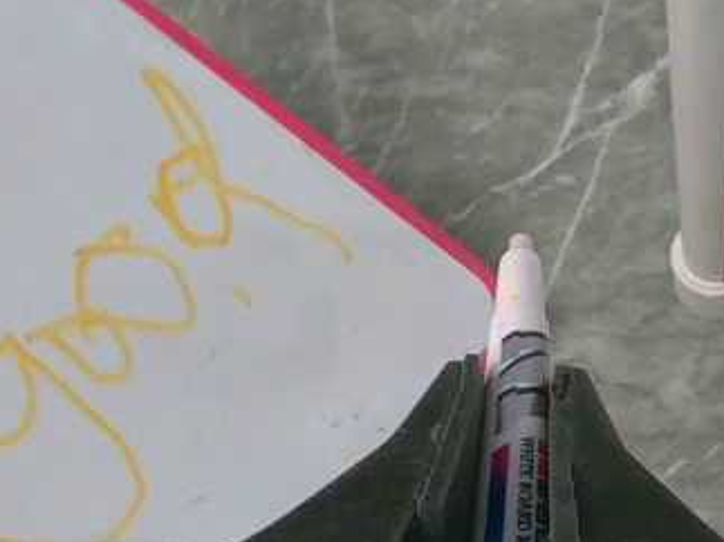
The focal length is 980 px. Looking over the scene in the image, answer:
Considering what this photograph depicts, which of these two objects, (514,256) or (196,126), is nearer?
(514,256)

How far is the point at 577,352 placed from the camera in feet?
1.33

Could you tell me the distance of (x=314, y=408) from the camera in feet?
1.25

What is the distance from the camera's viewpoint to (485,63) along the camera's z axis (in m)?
0.46

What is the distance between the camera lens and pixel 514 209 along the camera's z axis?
433 millimetres

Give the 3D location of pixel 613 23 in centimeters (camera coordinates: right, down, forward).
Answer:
(11.8, -11.7, 44.4)

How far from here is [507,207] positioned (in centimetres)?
43.4

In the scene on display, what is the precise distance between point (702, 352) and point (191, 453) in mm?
204

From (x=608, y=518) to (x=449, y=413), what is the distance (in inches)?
1.50

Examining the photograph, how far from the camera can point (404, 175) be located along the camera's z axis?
0.46 m

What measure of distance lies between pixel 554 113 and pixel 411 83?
0.07 meters

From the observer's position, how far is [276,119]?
37.8 centimetres

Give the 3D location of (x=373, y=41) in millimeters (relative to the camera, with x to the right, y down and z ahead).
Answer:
(7, -112, 482)

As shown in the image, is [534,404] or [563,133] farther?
[563,133]

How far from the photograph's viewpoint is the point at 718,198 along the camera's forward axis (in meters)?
0.26

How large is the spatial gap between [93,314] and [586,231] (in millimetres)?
200

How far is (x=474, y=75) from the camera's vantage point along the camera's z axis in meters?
0.46

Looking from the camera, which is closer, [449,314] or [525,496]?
[525,496]

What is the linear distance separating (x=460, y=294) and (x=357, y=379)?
0.170ft

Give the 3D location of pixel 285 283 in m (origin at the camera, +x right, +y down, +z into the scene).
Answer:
(-0.027, 0.005, 0.379)

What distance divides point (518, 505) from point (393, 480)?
1.9 centimetres

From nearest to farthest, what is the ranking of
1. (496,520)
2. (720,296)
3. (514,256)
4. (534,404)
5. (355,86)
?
(496,520), (534,404), (514,256), (720,296), (355,86)

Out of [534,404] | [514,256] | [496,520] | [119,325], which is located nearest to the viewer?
[496,520]
